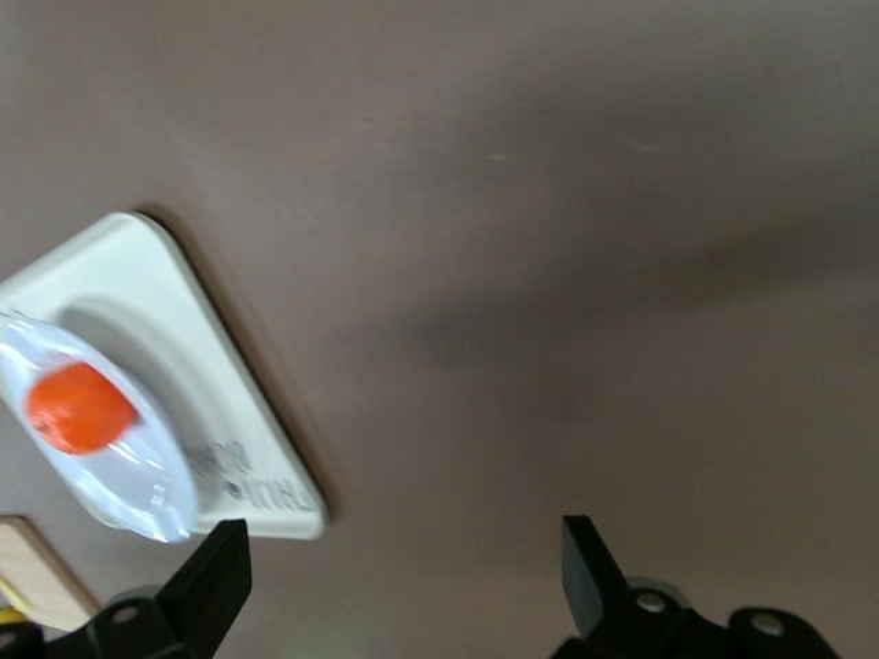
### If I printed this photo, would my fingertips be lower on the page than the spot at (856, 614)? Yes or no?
no

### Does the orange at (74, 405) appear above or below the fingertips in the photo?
above

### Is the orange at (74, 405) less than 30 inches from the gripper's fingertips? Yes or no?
yes

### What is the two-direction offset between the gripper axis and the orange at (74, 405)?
left by 10.7 inches / down by 1.0 inches

